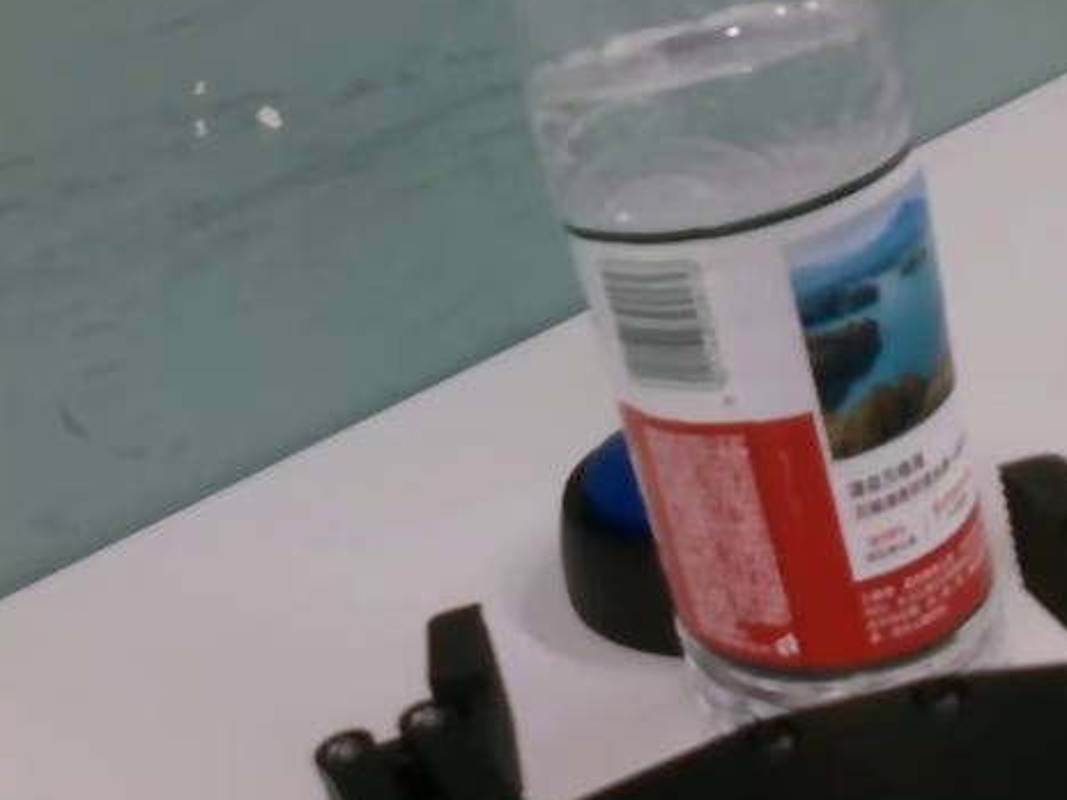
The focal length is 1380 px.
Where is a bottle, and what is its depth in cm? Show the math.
Pixel: (725, 127)
Opposite edges: (575, 250), (917, 168)
Apparent span = √((917 − 575)² + (250 − 168)²) = 352 px
True span ≈ 6.1 cm
Depth = focal length × true span / apparent span = 1380 × 6.1 / 352 = 23.9 cm
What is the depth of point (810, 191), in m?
0.23
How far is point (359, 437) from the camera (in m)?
0.53
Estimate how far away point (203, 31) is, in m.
0.49
